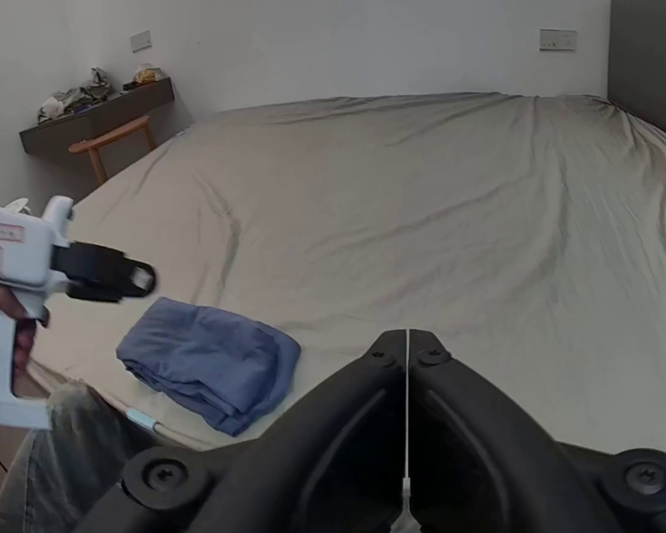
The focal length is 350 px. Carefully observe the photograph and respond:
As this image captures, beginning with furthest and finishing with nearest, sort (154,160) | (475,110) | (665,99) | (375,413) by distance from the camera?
(154,160)
(475,110)
(665,99)
(375,413)

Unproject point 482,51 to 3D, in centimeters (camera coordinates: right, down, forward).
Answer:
(60.4, -88.7, 116.1)

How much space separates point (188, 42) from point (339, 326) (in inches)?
70.09

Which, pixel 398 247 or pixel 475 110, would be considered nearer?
pixel 398 247

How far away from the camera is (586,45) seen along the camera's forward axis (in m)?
0.975

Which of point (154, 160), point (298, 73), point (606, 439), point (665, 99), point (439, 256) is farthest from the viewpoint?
point (298, 73)

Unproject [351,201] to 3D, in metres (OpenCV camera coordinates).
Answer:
(0.038, -0.137, 0.728)

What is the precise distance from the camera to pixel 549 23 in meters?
0.981

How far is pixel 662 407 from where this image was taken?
0.253 metres

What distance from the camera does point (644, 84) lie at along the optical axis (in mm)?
743

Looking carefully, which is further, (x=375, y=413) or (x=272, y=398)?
(x=272, y=398)

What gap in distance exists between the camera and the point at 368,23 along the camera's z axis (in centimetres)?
122.6

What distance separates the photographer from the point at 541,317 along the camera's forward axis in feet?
1.320

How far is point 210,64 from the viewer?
155.4cm

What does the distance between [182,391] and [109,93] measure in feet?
7.083

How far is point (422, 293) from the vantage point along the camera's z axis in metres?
0.489

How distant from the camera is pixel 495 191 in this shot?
2.140 feet

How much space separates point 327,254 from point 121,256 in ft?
1.161

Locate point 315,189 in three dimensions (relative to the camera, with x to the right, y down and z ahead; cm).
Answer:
(-4.2, -17.6, 80.0)

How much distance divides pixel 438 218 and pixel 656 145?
772mm

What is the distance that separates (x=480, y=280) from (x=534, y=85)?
4.045ft

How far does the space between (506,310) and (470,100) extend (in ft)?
3.663

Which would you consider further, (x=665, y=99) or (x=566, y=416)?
(x=665, y=99)
